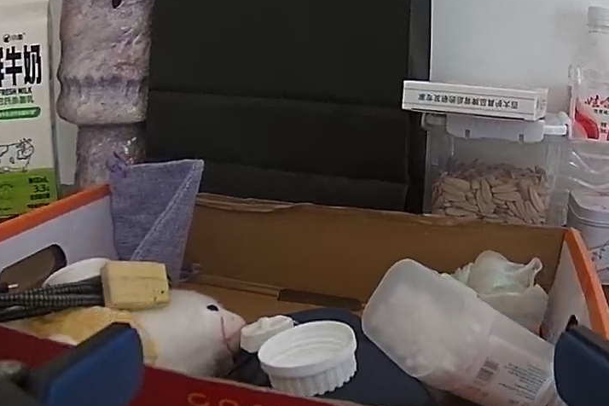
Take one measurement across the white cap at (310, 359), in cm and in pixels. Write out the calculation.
True span ≈ 3.9 cm
Edge pixels: (261, 369), (356, 350)
Apparent span = sqrt((356 - 261)^2 + (369 - 350)^2) = 97 px
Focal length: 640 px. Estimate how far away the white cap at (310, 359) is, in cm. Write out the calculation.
Depth = focal length * true span / apparent span = 640 * 3.9 / 97 = 25.7 cm
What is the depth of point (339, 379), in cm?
24.9
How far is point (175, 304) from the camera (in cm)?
30.5
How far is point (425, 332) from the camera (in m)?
0.27
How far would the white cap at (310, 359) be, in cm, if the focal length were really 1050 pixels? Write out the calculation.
Depth = focal length * true span / apparent span = 1050 * 3.9 / 97 = 42.2 cm
